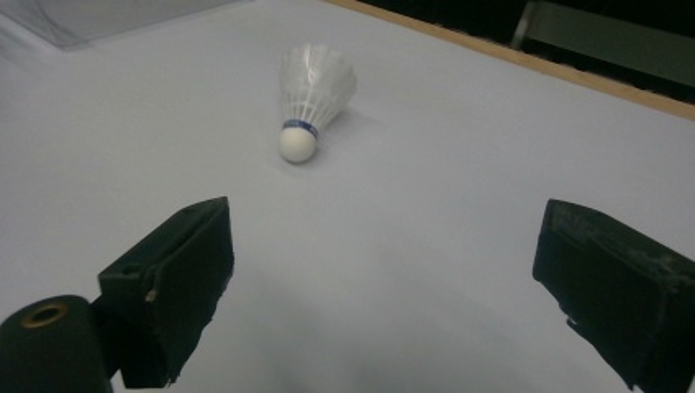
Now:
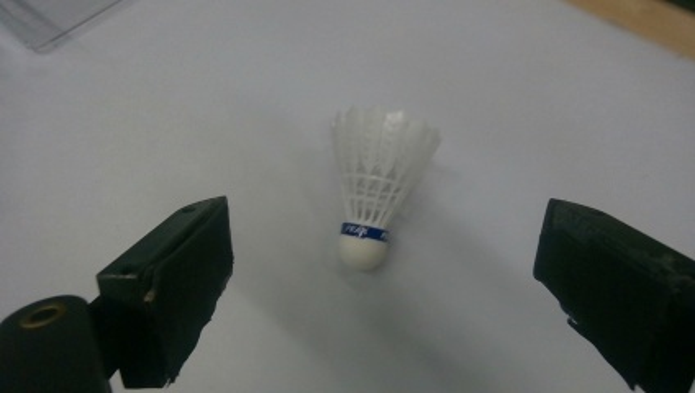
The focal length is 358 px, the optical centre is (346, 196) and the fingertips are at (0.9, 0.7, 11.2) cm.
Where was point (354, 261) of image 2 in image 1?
[291, 149]
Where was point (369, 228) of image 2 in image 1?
[301, 122]
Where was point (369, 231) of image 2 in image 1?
[302, 123]
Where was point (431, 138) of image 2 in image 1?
[353, 79]
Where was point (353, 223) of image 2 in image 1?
[290, 119]
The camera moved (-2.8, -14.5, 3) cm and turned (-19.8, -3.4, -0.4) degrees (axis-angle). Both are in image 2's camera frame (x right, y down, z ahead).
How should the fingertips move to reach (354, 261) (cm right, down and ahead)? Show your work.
Match in image 1: (291, 149)
Lens distortion: small
Corrected for the turn = (291, 149) rotated by (19.8, 3.4, 0.4) degrees = (309, 12)
Shift in y = 12 - 261 = -249 px
Pixels from centre = 12 - 196 = -184 px
Depth = (focal length · move down - pixels from centre · move ahead) / shift = (358 · (-14.5) - (-184) · 3) / (-249) = (-5191 - (-552)) / (-249) = -4639 / (-249) = 18.6 cm
Right of the camera = (x - centre x) · depth / focal length = (354 - 346) · 18.6 / 358 = 0.4 cm
Down from the camera = (y - centre y) · depth / focal length = (261 - 196) · 18.6 / 358 = 3.4 cm
From the fingertips = (right, down, depth) - fingertips = (0.4, 3.4, 18.6) - (0.9, 0.7, 11.2) = (-0.5, 2.7, 7.4) cm
Would the fingertips close on that exact spot? no
